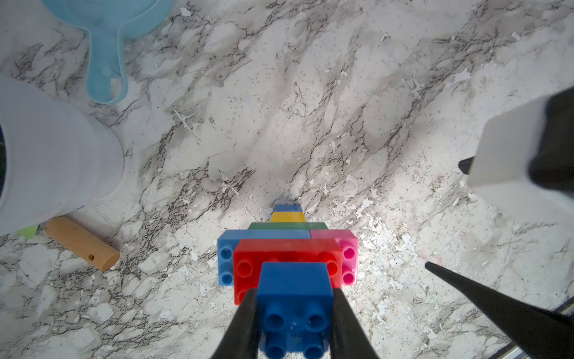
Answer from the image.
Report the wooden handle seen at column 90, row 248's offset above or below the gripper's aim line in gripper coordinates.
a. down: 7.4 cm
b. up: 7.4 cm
a
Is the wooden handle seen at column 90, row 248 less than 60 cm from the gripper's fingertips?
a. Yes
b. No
a
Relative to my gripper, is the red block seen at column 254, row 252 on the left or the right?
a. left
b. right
a
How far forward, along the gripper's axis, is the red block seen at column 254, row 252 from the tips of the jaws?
1.1 cm.
